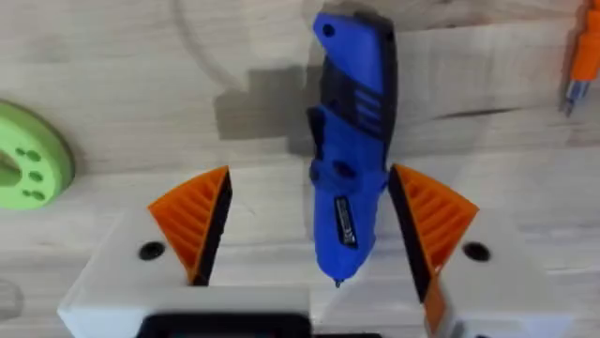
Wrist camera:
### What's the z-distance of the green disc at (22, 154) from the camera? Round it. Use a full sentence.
The distance between the lens and the green disc at (22, 154) is 24 cm.

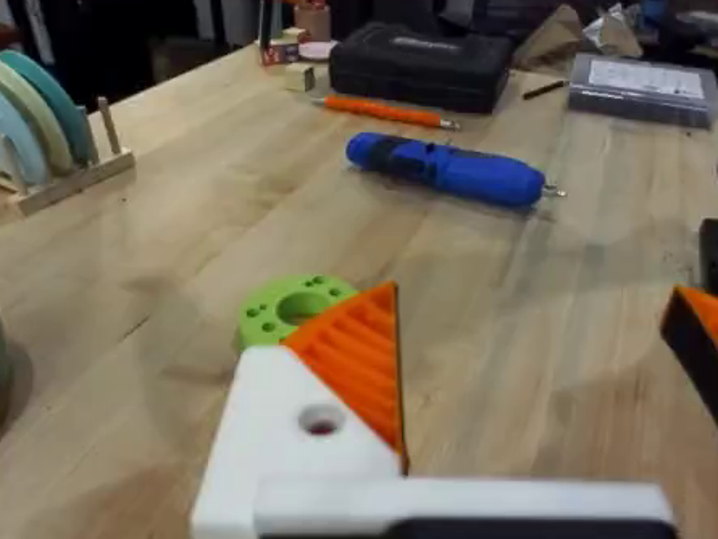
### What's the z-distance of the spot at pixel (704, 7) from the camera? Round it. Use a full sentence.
The distance between the lens and the spot at pixel (704, 7) is 136 cm.

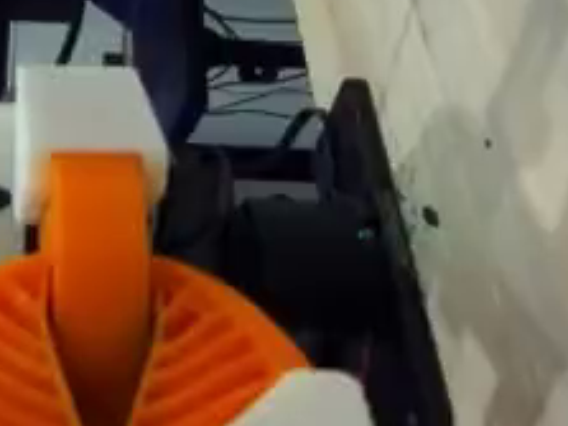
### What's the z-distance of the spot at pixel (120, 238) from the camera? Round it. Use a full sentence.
The distance between the lens and the spot at pixel (120, 238) is 15 cm.

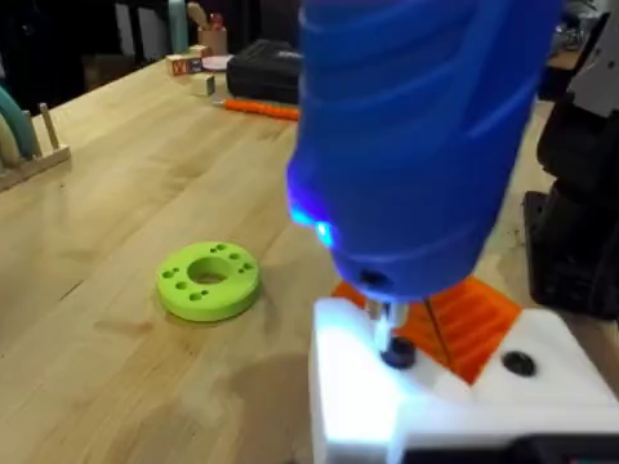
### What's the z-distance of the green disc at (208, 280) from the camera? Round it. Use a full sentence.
The distance between the lens and the green disc at (208, 280) is 41 cm.

